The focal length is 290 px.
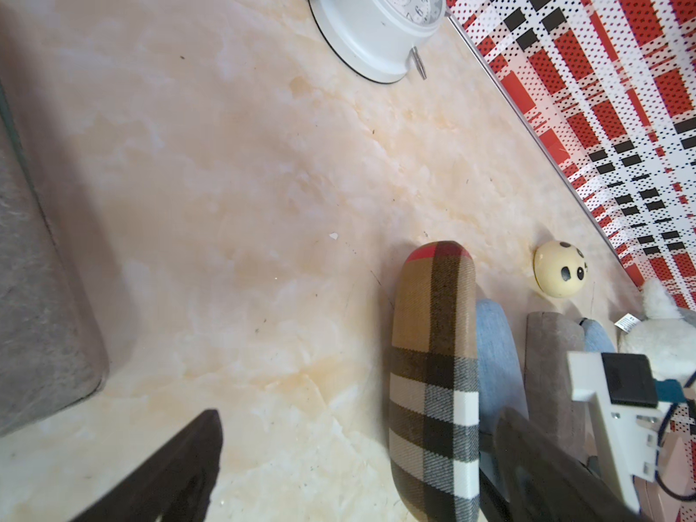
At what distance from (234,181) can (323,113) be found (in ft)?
0.302

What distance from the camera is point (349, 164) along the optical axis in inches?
9.39

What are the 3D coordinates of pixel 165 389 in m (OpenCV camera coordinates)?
(-0.095, 0.063, 0.157)

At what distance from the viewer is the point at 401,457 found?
0.578 feet

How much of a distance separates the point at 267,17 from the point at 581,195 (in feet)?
1.894

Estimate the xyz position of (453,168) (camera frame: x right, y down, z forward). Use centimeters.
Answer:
(11.3, -9.3, 31.1)

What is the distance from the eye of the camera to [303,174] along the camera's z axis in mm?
216

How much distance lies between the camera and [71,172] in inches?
5.86

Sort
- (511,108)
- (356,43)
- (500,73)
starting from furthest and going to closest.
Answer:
(500,73)
(511,108)
(356,43)

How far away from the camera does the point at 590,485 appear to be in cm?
6.4

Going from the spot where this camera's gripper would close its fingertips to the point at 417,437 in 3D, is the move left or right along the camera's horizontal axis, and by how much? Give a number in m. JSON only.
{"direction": "right", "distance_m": 0.037}

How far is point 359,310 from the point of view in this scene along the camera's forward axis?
0.736ft

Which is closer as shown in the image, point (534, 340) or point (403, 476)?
point (403, 476)

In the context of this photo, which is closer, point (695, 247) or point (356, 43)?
point (356, 43)

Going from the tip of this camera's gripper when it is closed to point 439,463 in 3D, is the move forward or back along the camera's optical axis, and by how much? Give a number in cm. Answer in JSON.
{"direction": "forward", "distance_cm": 6.1}

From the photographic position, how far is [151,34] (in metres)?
0.176

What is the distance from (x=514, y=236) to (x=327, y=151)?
26.1 centimetres

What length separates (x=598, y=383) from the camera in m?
0.192

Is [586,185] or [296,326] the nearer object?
[296,326]

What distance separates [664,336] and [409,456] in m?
0.503

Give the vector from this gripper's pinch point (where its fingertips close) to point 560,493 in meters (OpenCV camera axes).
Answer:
(0.045, 0.000, -0.030)

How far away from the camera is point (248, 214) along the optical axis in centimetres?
19.1

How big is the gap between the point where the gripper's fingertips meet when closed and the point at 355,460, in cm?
13.7

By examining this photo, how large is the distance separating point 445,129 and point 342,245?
0.187 meters

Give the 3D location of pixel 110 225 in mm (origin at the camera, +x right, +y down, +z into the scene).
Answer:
(-122, -17, 154)

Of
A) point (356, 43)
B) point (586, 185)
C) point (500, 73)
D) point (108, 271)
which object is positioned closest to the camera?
point (108, 271)

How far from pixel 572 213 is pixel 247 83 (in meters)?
0.493
